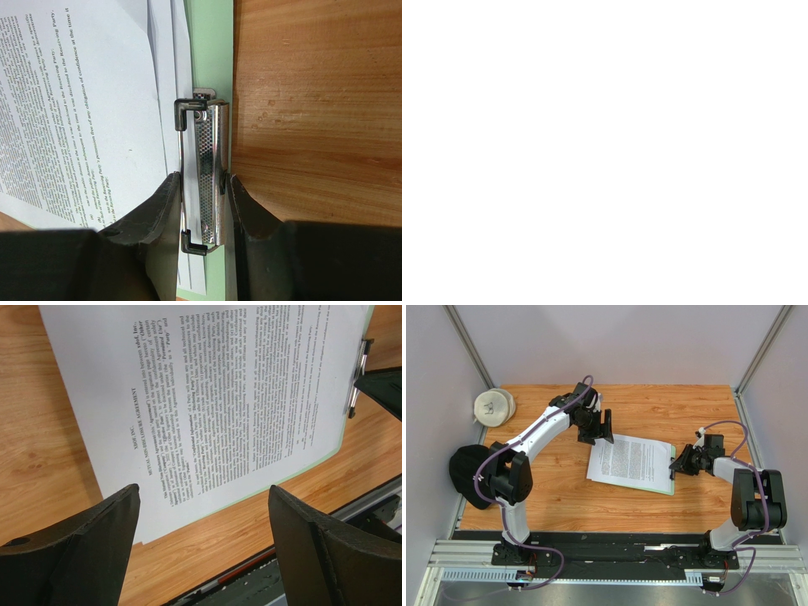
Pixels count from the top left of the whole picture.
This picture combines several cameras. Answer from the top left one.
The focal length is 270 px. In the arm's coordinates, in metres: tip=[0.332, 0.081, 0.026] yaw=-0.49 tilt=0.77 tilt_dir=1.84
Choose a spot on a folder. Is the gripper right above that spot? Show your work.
Folder: at (211, 37)
Where the gripper would land: (199, 180)
Error right in the image ≈ 0.003 m
Error up in the image ≈ 0.073 m
Image right, in the arm's axes = (cos(yaw), sin(yaw)) = (cos(-0.49), sin(-0.49)) = (0.882, -0.471)
Image up, in the arm's axes = (-sin(yaw), cos(yaw)) = (0.471, 0.882)
Move = error right × image right + error up × image up = 0.003 × (0.882, -0.471) + 0.073 × (0.471, 0.882) = (0.037, 0.063) m
Target = tip + move = (0.332, 0.081) + (0.037, 0.063) = (0.369, 0.144) m
Length of the move = √(0.037² + 0.063²) = 0.073 m
Lined up (within 0.02 m)? 0.073 ≥ 0.02, so no
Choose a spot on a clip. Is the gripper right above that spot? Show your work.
Clip: at (211, 156)
Where the gripper would land: (199, 180)
Error right in the image ≈ 0.009 m
Error up in the image ≈ 0.016 m
Image right, in the arm's axes = (cos(yaw), sin(yaw)) = (cos(-0.49), sin(-0.49)) = (0.882, -0.471)
Image up, in the arm's axes = (-sin(yaw), cos(yaw)) = (0.471, 0.882)
Move = error right × image right + error up × image up = 0.009 × (0.882, -0.471) + 0.016 × (0.471, 0.882) = (0.015, 0.010) m
Target = tip + move = (0.332, 0.081) + (0.015, 0.010) = (0.347, 0.091) m
Length of the move = √(0.015² + 0.010²) = 0.018 m
Lined up (within 0.02 m)? 0.018 < 0.02, so yes
